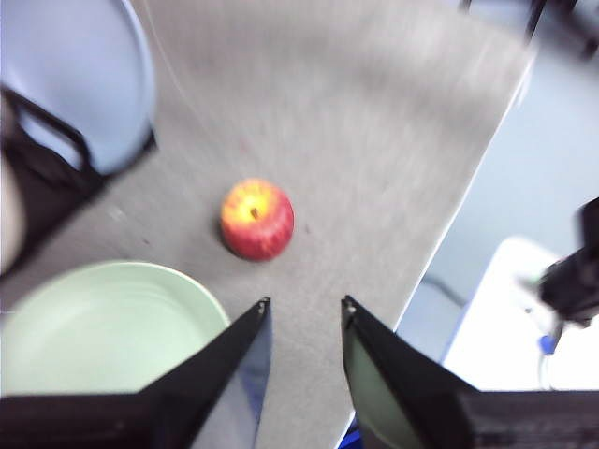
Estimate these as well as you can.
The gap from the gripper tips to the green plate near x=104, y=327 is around 12 in.
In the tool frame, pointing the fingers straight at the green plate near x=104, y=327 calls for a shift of 7 in to the left and 6 in down.
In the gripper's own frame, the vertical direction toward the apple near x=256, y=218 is down.
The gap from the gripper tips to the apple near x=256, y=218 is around 10 in.
